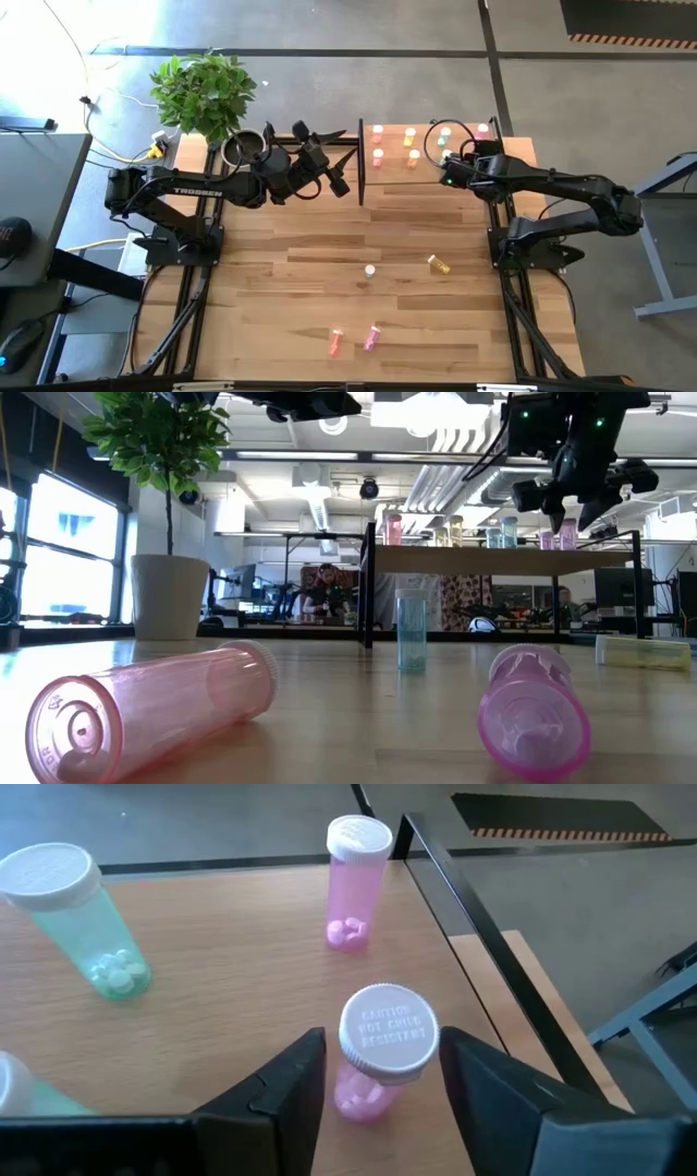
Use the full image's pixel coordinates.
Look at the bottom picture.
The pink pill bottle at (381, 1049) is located 0.8 inches from the end effector's fingertips.
